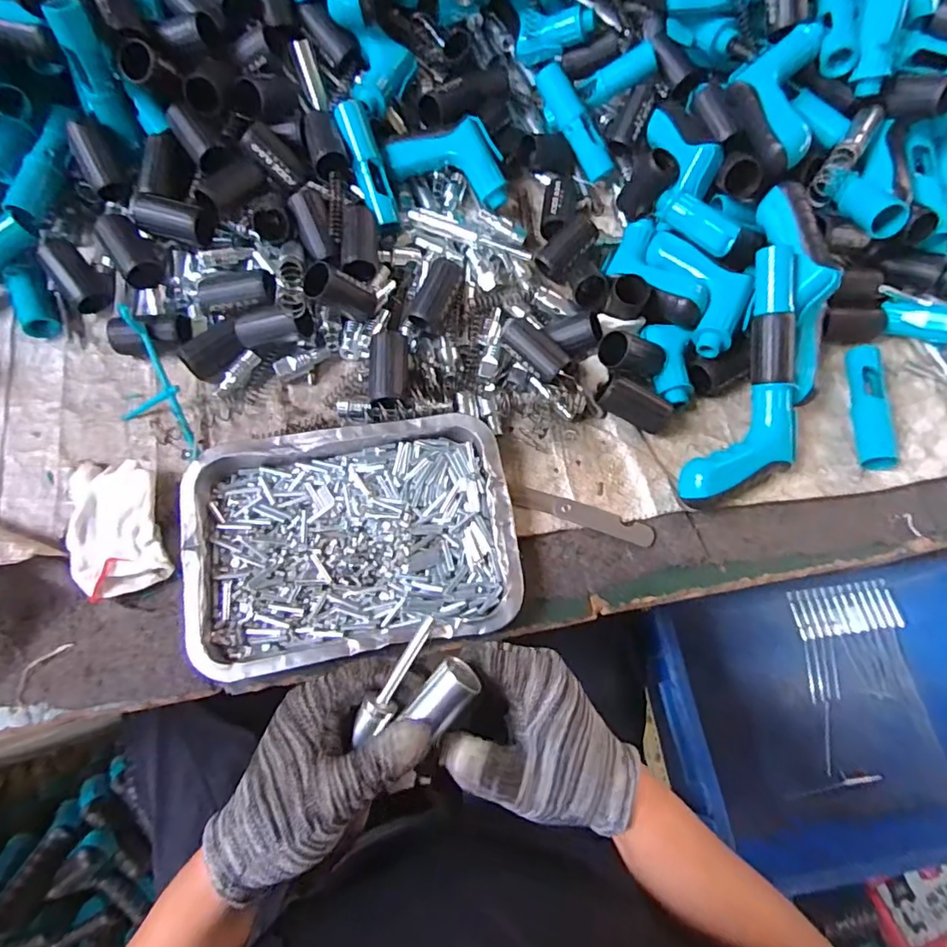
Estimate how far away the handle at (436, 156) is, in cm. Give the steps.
Opposite edges: (385, 160), (501, 160)
True size ≈ 12.0 cm
Size in the image = 501 − 385 = 116 px
Focal length ≈ 540 px
Distance = focal length × true size / size in the image = 540 × 12.0 / 116 = 55.9 cm
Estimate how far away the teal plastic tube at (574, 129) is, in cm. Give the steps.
Opposite edges: (540, 70), (605, 179)
True size ≈ 13.6 cm
Size in the image = √((605 − 540)² + (179 − 70)²) = 127 px
Distance = focal length × true size / size in the image = 540 × 13.6 / 127 = 57.8 cm
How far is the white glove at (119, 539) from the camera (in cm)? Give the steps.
Opposite edges: (123, 461), (122, 595)
True size ≈ 11.0 cm
Size in the image = √((123 − 122)² + (595 − 461)²) = 134 px
Distance = focal length × true size / size in the image = 540 × 11.0 / 134 = 44.3 cm
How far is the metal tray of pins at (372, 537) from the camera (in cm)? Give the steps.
Opposite edges: (181, 582), (515, 524)
True size ≈ 27.7 cm
Size in the image = √((515 − 181)² + (582 − 524)²) = 339 px
Distance = focal length × true size / size in the image = 540 × 27.7 / 339 = 44.1 cm
